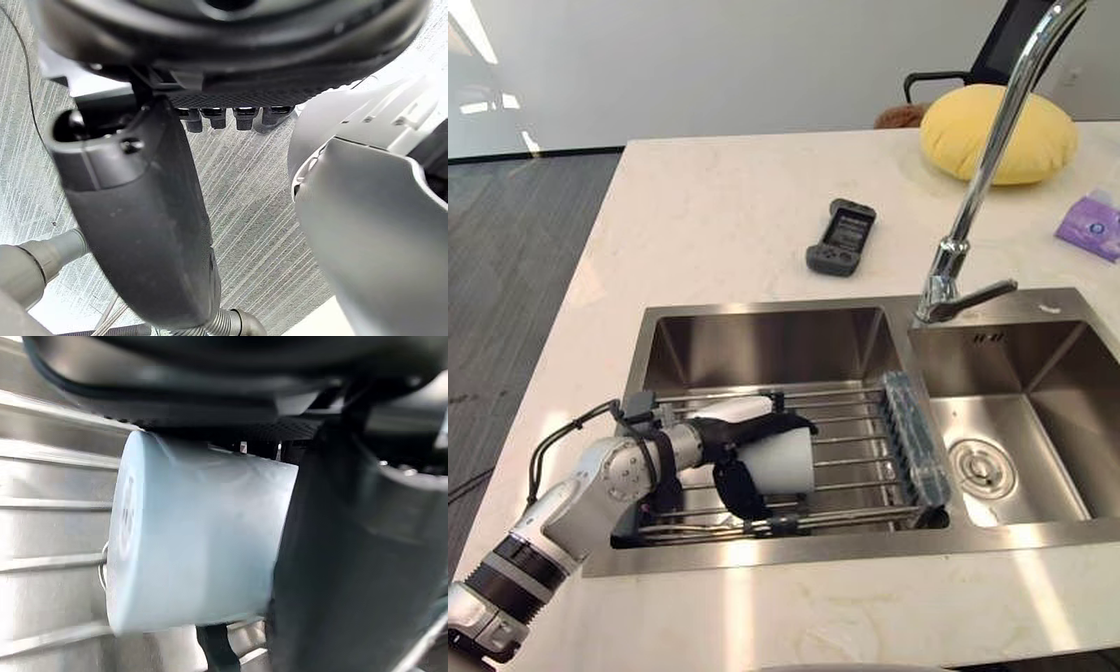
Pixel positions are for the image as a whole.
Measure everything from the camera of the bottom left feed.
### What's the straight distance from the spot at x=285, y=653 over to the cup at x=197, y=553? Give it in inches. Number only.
1.5

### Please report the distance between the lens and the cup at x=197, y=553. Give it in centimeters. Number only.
7.2

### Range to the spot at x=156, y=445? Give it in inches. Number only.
3.0

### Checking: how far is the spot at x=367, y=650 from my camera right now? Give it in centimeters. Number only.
5.5

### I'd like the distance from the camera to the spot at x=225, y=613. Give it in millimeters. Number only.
77

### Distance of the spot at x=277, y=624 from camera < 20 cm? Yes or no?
Yes.

